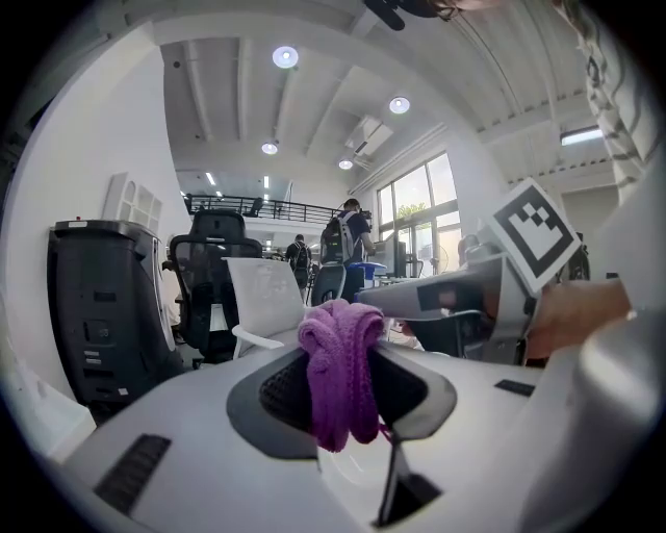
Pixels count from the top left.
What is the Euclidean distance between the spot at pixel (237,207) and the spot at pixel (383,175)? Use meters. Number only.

5.39

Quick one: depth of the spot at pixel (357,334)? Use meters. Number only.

0.09

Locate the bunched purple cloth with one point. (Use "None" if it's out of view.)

(340,370)

